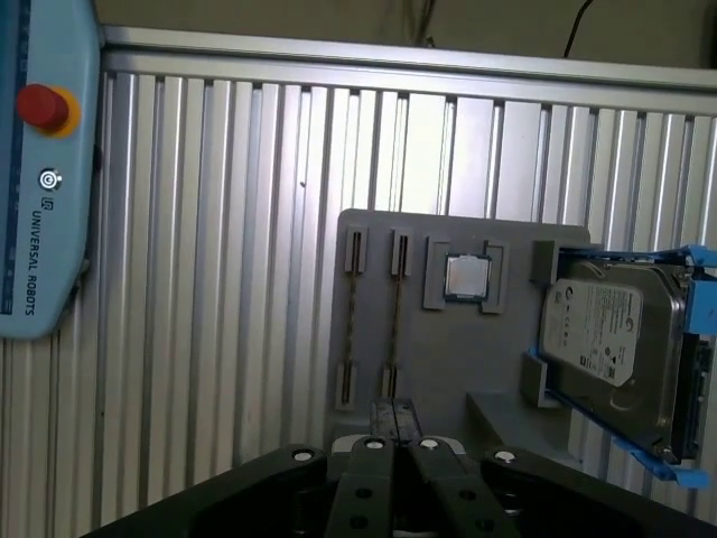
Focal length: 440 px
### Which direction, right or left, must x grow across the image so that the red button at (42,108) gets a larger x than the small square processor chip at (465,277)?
left

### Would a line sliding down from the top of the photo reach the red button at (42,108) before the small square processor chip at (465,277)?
yes

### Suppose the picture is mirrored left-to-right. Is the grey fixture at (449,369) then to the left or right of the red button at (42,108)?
left

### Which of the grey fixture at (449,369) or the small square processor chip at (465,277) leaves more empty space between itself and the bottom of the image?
the small square processor chip

